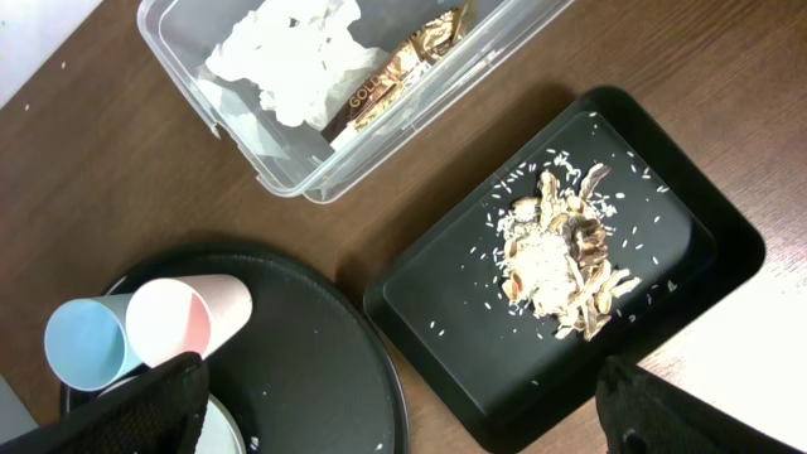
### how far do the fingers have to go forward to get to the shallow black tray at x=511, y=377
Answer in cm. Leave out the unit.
20.7

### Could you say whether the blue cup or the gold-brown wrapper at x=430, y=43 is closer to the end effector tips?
gold-brown wrapper

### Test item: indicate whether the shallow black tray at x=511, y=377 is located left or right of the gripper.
right

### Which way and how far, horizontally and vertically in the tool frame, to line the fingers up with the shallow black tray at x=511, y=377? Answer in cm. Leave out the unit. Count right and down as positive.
[9.9, 20.7]

